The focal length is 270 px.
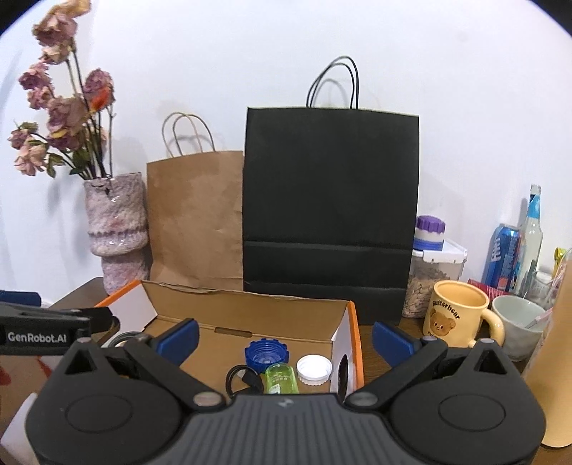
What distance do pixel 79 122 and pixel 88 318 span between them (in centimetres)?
36.6

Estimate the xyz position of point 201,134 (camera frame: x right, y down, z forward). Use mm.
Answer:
(-165, -236, 450)

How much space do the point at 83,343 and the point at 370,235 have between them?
14.05 inches

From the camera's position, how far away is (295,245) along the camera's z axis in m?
0.38

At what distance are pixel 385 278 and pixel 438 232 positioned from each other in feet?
0.37

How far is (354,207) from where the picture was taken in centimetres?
35.7

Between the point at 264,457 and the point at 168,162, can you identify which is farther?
the point at 168,162

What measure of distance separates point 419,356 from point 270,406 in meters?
0.05

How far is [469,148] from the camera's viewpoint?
1.318 ft

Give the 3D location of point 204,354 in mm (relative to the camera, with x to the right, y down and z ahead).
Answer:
(-111, 128, 327)

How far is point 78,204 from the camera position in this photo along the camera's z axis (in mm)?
525

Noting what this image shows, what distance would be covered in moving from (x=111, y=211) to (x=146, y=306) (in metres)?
0.18

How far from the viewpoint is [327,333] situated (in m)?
0.35

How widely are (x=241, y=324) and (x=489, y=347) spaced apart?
1.109 ft

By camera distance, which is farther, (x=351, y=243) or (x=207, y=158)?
(x=207, y=158)

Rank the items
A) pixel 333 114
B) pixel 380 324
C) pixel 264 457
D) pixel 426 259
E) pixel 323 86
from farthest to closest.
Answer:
pixel 323 86
pixel 426 259
pixel 333 114
pixel 380 324
pixel 264 457

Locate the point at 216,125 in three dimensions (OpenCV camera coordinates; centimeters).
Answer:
(-13.3, -25.0, 44.2)

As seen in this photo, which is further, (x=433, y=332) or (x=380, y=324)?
(x=433, y=332)

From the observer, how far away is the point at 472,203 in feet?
1.44

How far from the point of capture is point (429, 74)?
14.35 inches

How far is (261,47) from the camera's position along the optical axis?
0.38 m

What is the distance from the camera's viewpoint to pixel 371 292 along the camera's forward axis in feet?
1.28

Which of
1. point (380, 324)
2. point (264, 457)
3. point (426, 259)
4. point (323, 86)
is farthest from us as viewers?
point (323, 86)
